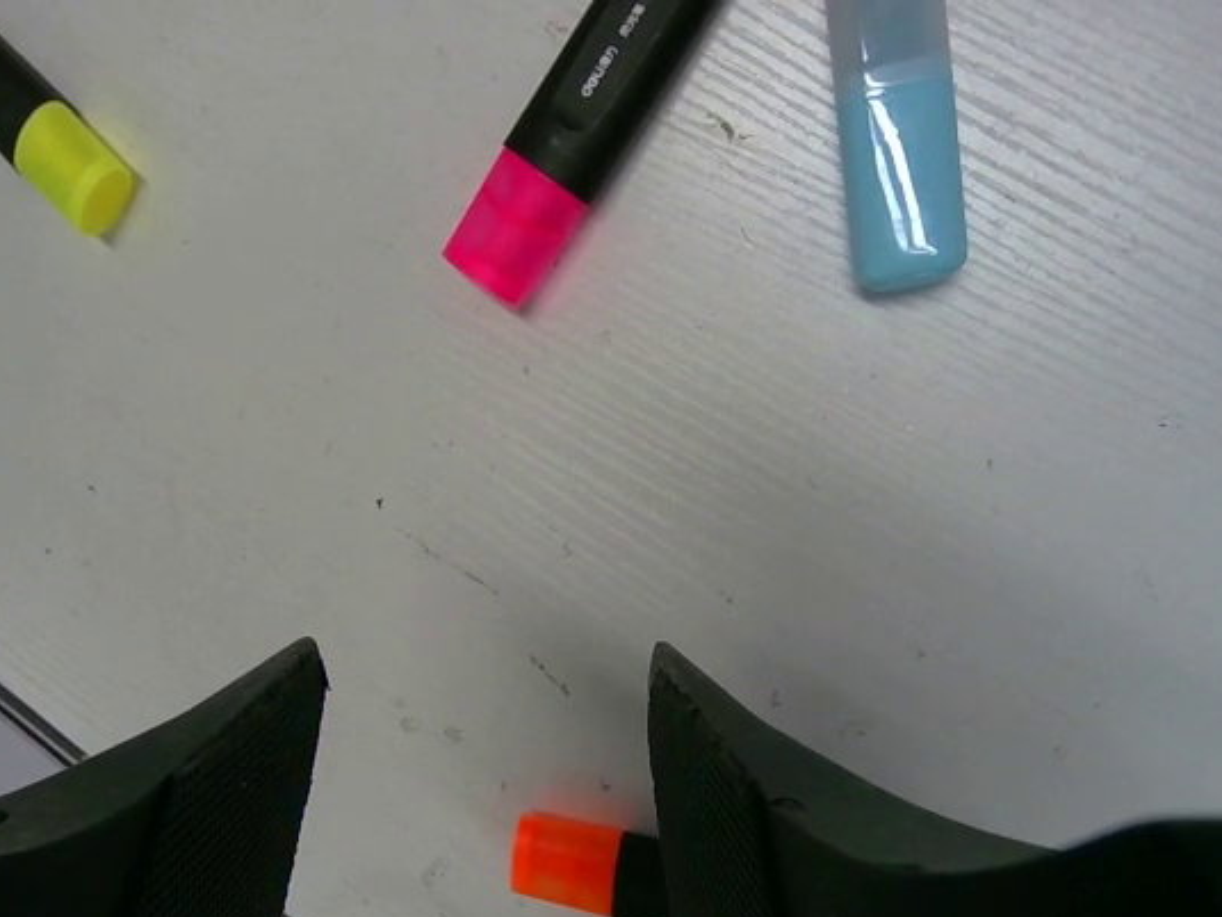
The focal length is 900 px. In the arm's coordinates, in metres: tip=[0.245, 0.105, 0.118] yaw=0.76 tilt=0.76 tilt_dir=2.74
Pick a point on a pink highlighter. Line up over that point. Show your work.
Pink highlighter: at (628, 46)
Where the gripper would land: (636, 547)
Gap right in the image ~ -0.002 m
Gap up in the image ~ 0.123 m
Image right, in the arm's axes = (cos(yaw), sin(yaw)) = (cos(0.76), sin(0.76)) = (0.725, 0.689)
Image up, in the arm's axes = (-sin(yaw), cos(yaw)) = (-0.689, 0.725)
Move = gap right * image right + gap up * image up = -0.002 * (0.725, 0.689) + 0.123 * (-0.689, 0.725) = (-0.086, 0.088) m
Goal = tip + move = (0.245, 0.105) + (-0.086, 0.088) = (0.159, 0.193) m
Distance to move = sqrt((-0.086)**2 + 0.088**2) = 0.123 m
Lined up before the move (within 0.02 m)? 0.123 >= 0.02, so no
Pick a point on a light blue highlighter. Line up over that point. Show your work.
Light blue highlighter: at (892, 44)
Where the gripper would land: (636, 547)
Gap right in the image ~ 0.056 m
Gap up in the image ~ 0.117 m
Image right, in the arm's axes = (cos(yaw), sin(yaw)) = (cos(0.76), sin(0.76)) = (0.725, 0.689)
Image up, in the arm's axes = (-sin(yaw), cos(yaw)) = (-0.689, 0.725)
Move = gap right * image right + gap up * image up = 0.056 * (0.725, 0.689) + 0.117 * (-0.689, 0.725) = (-0.040, 0.123) m
Goal = tip + move = (0.245, 0.105) + (-0.040, 0.123) = (0.205, 0.228) m
Distance to move = sqrt((-0.040)**2 + 0.123**2) = 0.129 m
Lined up before the move (within 0.02 m)? 0.129 >= 0.02, so no
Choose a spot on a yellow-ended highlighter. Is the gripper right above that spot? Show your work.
Yellow-ended highlighter: at (30, 124)
Where the gripper would land: (636, 547)
Gap right in the image ~ -0.189 m
Gap up in the image ~ 0.122 m
Image right, in the arm's axes = (cos(yaw), sin(yaw)) = (cos(0.76), sin(0.76)) = (0.725, 0.689)
Image up, in the arm's axes = (-sin(yaw), cos(yaw)) = (-0.689, 0.725)
Move = gap right * image right + gap up * image up = -0.189 * (0.725, 0.689) + 0.122 * (-0.689, 0.725) = (-0.221, -0.042) m
Goal = tip + move = (0.245, 0.105) + (-0.221, -0.042) = (0.024, 0.063) m
Distance to move = sqrt((-0.221)**2 + (-0.042)**2) = 0.225 m
Lined up (within 0.02 m)? 0.225 >= 0.02, so no
